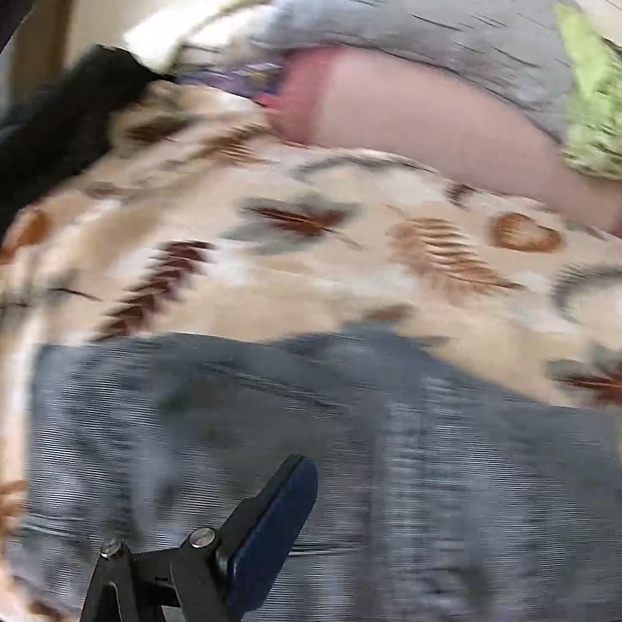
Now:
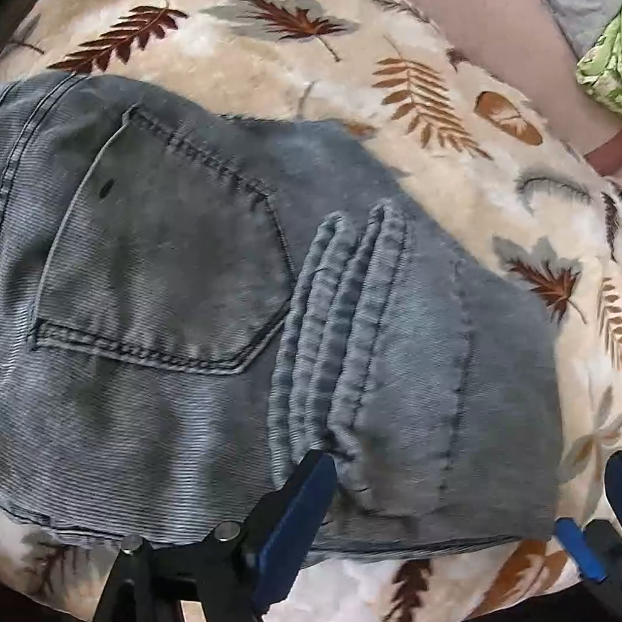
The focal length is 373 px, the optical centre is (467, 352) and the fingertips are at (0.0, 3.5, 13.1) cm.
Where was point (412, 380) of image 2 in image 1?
[489, 522]
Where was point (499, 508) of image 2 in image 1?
[591, 602]
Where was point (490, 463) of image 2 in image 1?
[573, 569]
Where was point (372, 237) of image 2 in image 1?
[431, 415]
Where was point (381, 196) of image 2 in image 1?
[429, 376]
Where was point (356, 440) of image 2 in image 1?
[452, 578]
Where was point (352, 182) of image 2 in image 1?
[402, 372]
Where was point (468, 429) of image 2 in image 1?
[546, 548]
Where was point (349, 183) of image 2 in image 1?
[400, 374]
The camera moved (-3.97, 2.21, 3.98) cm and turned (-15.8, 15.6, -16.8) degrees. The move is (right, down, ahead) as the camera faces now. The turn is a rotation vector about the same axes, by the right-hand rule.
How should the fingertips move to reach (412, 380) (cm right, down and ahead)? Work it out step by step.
In image 1: (489, 522)
Lens distortion: large, but it has little effect on this depth
With the camera's turn undone = (489, 522) rotated by (15.8, -15.6, 16.8) degrees = (356, 398)
Disparity in x = 356 - 412 = -56 px
Pixels from centre = 356 - 467 = -111 px
Depth = (focal length × move right - pixels from centre × move ahead) / disparity = (373 × (-3.97) - (-111) × 3.98) / (-56) = (-1480.81 - (-441.78)) / (-56) = -1039.03 / (-56) = 18.6 cm
Right of the camera = (x - centre x) × depth / focal length = (412 - 467) × 18.6 / 373 = -2.7 cm
Down from the camera = (y - centre y) × depth / focal length = (380 - 352) × 18.6 / 373 = 1.4 cm
Offset = (right, down, depth) - fingertips = (-2.7, 1.4, 18.6) - (0.0, 3.5, 13.1) = (-2.7, -2.1, 5.5) cm
Between the fingers? no
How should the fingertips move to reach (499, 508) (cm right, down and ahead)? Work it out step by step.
In image 1: (591, 602)
Lens distortion: too large to triangulate
Depth by eye ≈ 21.5 cm
Right of the camera ≈ 2.0 cm
Down from the camera ≈ 9.6 cm
Offset = (right, down, depth) - fingertips = (2.0, 9.6, 21.5) - (0.0, 3.5, 13.1) = (2.0, 6.1, 8.4) cm
Between the fingers? no
